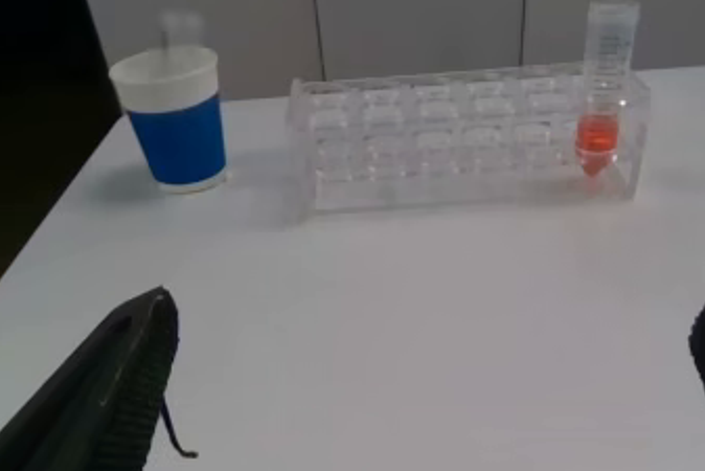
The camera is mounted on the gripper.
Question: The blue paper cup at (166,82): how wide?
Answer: 6.3 cm

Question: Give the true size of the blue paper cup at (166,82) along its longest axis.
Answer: 10.7 cm

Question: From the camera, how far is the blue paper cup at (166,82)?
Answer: 46.7 cm

